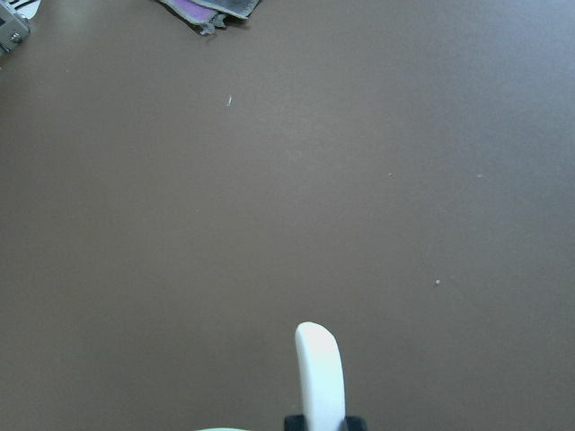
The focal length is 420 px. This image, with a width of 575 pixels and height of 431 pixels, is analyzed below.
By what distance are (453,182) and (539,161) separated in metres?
0.054

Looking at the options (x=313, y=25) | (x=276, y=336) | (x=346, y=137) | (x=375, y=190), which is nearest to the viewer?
(x=276, y=336)

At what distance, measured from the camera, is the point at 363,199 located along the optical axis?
28.0 centimetres

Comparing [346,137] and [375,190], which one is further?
[346,137]

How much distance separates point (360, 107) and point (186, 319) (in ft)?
0.640

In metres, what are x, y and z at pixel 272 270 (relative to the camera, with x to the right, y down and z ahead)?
(-0.011, 0.038, 0.276)

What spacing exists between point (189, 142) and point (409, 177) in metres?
0.173

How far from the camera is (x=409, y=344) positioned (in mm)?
240

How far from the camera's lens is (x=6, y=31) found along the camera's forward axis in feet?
1.362

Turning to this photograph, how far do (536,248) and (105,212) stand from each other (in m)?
0.302

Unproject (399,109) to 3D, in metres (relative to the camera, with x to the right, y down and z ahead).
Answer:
(0.080, -0.075, 0.299)

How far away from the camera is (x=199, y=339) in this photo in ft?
0.885

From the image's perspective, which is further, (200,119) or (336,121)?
(200,119)

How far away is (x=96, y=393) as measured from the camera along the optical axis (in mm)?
272

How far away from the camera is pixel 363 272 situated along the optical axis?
26.2cm

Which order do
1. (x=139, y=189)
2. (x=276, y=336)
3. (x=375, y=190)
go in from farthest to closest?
(x=139, y=189), (x=375, y=190), (x=276, y=336)

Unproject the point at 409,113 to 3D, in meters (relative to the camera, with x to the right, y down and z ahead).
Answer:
(0.086, -0.072, 0.297)

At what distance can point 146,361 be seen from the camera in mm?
273

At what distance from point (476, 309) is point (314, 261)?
99mm

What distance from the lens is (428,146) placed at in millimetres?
284

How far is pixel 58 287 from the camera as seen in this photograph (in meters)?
0.310

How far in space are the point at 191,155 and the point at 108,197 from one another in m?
0.075

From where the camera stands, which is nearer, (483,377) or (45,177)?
(483,377)
